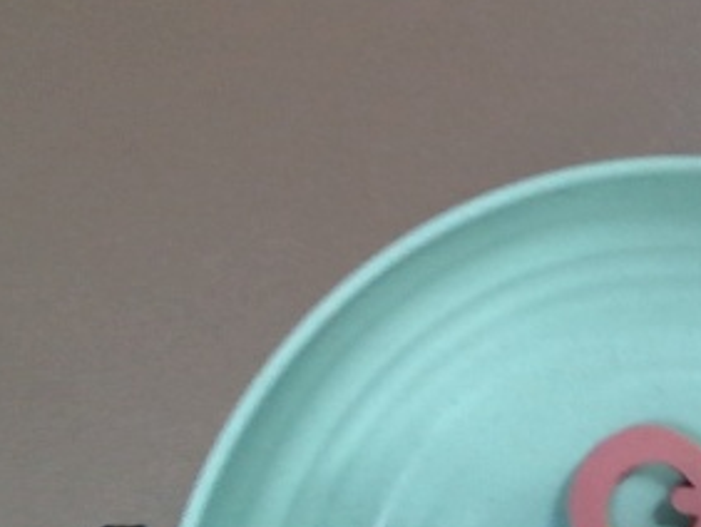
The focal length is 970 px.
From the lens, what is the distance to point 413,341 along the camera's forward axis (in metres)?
0.206

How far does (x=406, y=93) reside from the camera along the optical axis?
231mm

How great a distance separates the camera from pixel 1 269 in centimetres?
24.2

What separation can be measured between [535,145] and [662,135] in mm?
30

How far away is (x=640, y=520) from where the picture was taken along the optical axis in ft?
0.644

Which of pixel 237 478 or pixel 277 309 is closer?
pixel 237 478

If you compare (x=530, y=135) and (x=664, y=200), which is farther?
(x=530, y=135)

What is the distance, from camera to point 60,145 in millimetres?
246

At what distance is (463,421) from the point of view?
20.7 centimetres

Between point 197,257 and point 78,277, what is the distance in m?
0.029

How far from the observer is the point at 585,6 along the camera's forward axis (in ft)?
0.743

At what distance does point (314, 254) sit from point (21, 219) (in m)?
0.072

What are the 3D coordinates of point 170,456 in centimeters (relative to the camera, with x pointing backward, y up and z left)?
(-22.4, -4.2, 3.9)

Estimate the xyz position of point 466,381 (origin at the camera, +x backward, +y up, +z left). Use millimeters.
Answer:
(-208, -25, -25)

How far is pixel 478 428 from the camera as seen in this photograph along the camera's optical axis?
0.677 feet

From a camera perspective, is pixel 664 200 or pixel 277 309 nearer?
pixel 664 200

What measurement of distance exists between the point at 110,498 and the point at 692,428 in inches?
5.03

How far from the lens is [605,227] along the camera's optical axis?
19.7 centimetres

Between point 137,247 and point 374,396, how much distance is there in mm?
70

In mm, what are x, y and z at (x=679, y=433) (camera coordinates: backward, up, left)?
(-195, -36, -69)

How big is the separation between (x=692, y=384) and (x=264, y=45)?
130 mm
